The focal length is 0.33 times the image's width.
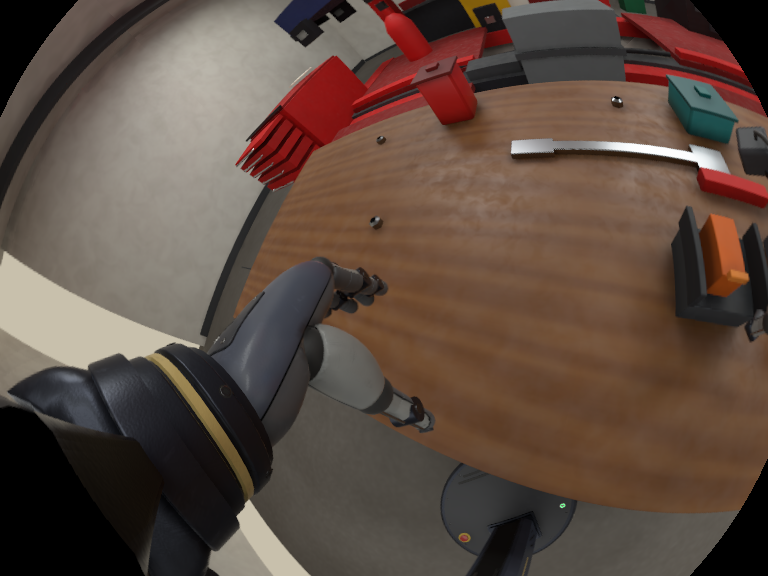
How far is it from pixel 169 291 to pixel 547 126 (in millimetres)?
4866

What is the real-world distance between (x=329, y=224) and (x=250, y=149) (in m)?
2.337

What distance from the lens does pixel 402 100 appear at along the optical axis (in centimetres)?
211.9

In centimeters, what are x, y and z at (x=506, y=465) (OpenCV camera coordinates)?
(14.4, 20.9, 22.2)

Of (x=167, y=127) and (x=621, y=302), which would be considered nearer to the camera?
(x=621, y=302)

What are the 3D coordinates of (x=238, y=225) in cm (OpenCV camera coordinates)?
(-268.0, -115.1, 403.8)

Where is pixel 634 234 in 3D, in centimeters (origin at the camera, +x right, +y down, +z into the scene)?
(33.1, -7.1, 21.2)

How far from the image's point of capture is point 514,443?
9.01 inches

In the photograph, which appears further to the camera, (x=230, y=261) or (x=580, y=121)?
(x=230, y=261)

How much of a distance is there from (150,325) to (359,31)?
847.3 centimetres

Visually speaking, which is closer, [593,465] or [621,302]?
[593,465]

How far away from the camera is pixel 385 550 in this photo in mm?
906

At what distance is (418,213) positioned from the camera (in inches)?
17.96

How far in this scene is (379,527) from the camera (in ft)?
3.290

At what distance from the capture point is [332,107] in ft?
7.819

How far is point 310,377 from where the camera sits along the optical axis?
9.5 cm

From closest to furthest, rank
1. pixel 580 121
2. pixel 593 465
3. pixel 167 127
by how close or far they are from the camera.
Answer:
pixel 593 465 < pixel 580 121 < pixel 167 127

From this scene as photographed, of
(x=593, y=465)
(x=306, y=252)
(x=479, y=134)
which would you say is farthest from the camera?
(x=306, y=252)

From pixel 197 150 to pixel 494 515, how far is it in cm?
551.0

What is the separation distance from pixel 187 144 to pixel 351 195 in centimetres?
464.0

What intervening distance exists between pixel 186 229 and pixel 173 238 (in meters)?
0.281

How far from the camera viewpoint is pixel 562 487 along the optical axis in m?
0.170

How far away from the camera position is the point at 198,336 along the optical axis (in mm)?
3656
